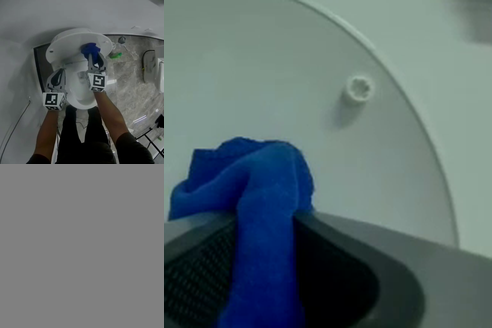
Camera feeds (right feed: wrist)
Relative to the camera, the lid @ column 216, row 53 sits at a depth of 4.8 in.
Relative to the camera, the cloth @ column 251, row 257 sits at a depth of 3.9 in.
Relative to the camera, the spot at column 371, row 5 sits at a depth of 14.8 in.
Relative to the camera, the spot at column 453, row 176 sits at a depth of 19.1 in.
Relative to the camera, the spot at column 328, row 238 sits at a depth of 3.5 in.
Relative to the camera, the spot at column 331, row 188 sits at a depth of 5.5 in.
